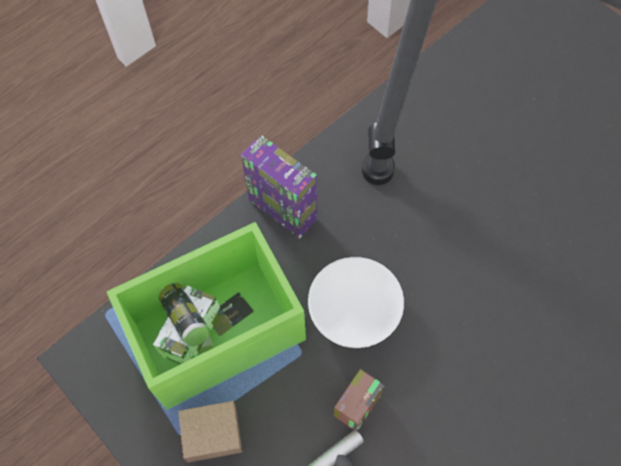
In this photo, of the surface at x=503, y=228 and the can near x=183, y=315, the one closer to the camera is the can near x=183, y=315.
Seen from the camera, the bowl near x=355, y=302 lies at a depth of 1.6 m.
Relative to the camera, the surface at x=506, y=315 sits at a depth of 1.6 m.
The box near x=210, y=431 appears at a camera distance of 1.4 m.
